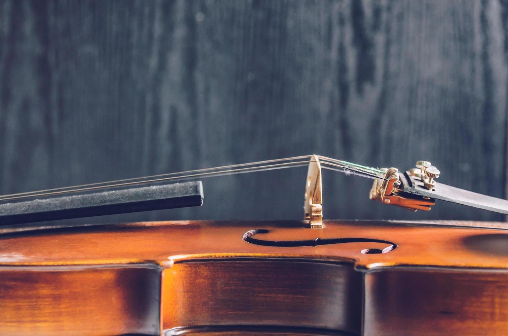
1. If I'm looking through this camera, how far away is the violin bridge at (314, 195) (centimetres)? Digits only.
27.0
